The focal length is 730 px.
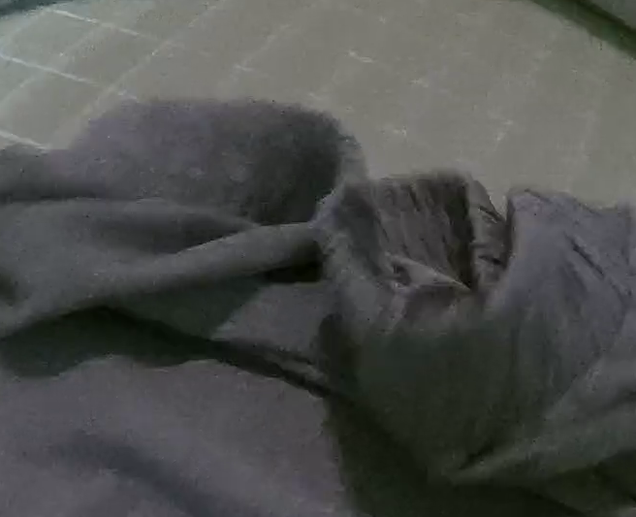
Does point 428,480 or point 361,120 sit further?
point 361,120

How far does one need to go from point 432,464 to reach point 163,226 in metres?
0.108

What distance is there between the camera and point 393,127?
0.328 m

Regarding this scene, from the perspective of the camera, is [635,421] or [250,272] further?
[250,272]

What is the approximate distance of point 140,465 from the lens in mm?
194

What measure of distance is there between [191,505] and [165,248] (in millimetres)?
80

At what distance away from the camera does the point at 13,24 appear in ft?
1.116

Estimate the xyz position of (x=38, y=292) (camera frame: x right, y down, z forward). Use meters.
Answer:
(-0.084, 0.007, 0.208)

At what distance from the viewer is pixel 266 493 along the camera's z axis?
7.43 inches

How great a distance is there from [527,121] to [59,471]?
0.913 feet

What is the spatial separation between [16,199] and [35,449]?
0.278 ft

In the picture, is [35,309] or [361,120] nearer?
[35,309]

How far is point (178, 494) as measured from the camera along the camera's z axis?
0.624 feet

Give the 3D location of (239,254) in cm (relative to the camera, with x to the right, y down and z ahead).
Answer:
(-2.3, -0.1, 21.7)

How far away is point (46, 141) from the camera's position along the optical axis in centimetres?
28.4

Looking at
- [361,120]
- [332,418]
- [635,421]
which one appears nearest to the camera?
[635,421]

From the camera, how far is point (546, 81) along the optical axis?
0.392m

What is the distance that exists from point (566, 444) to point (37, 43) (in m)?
0.298

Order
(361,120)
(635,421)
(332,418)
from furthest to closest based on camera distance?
(361,120)
(332,418)
(635,421)

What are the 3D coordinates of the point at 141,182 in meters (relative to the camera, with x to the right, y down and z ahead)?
(-0.057, -0.027, 0.232)

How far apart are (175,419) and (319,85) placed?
0.626ft

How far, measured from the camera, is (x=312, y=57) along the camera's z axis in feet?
1.165

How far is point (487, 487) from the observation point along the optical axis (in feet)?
0.689
